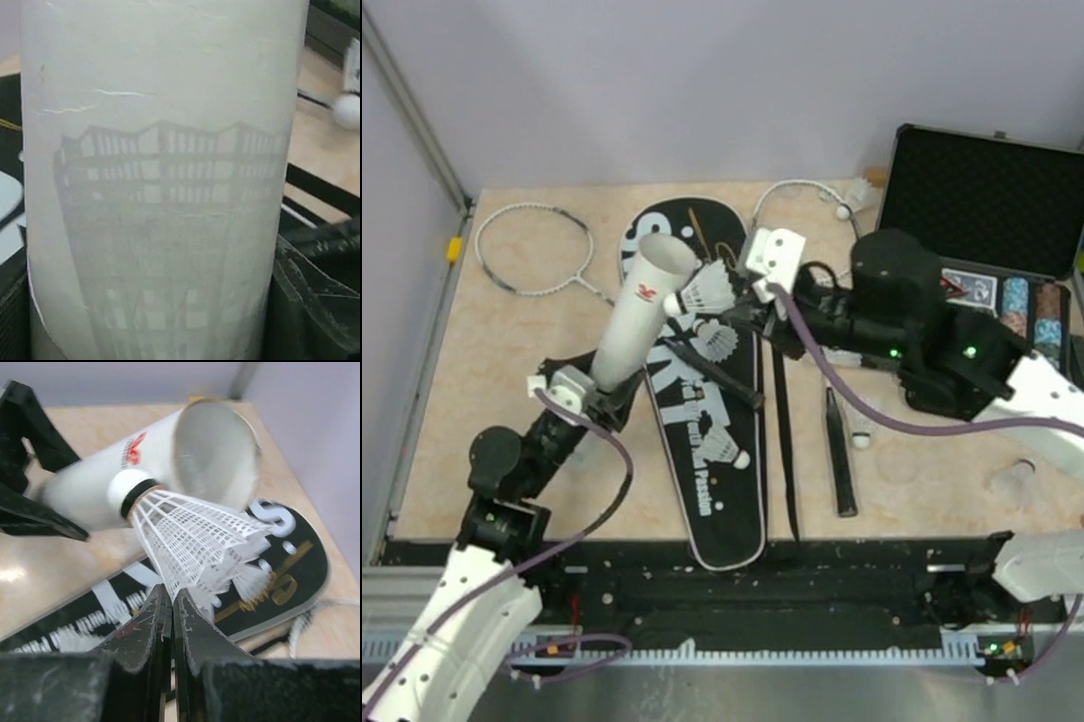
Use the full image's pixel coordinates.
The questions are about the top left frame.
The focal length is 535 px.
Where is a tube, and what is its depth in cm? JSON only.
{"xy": [169, 127], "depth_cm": 8.3}
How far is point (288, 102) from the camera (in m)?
0.094
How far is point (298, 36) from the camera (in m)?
0.092
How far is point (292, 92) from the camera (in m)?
0.095
